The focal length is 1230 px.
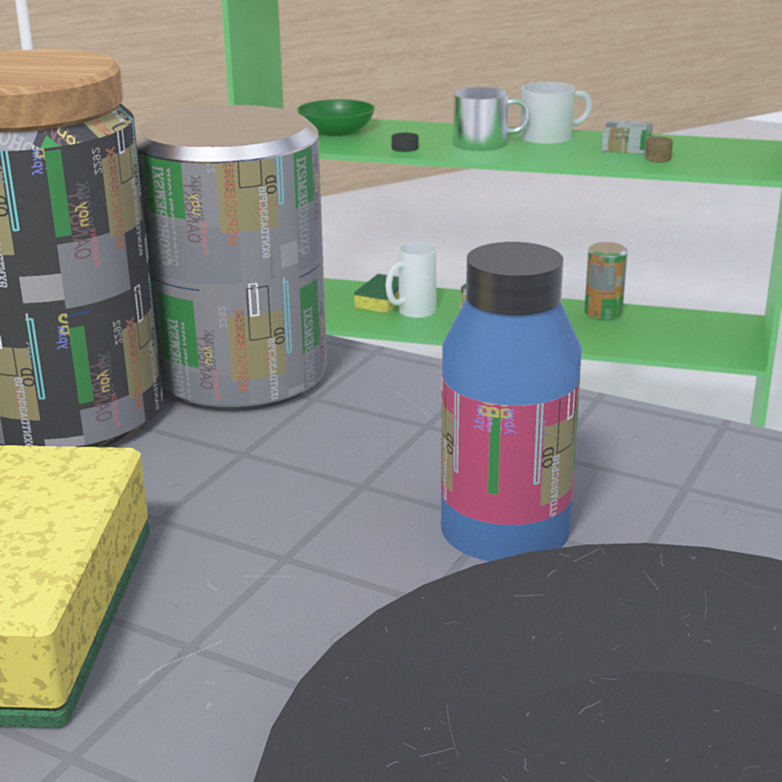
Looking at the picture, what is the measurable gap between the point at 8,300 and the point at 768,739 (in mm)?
290

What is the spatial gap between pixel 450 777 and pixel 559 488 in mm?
117

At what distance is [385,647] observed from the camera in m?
0.344

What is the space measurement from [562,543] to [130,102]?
3166 millimetres

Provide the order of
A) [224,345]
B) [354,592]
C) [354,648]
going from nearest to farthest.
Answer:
[354,648]
[354,592]
[224,345]

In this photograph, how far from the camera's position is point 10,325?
0.444 metres

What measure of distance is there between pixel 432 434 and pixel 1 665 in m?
0.207

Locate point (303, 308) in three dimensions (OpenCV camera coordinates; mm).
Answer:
(-35, -33, 497)

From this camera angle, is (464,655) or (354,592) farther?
(354,592)

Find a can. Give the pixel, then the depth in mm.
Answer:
[234, 253], 472 mm

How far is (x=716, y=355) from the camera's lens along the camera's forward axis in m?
1.983

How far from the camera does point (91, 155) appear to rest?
1.406 feet

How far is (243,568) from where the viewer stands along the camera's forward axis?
1.329 ft

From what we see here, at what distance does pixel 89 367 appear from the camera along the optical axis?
45.7 cm

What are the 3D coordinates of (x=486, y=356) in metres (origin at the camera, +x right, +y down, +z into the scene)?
(0.029, -0.010, 0.378)

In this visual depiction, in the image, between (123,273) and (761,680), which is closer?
(761,680)

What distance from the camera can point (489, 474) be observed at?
392 mm

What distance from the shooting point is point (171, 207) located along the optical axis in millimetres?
468
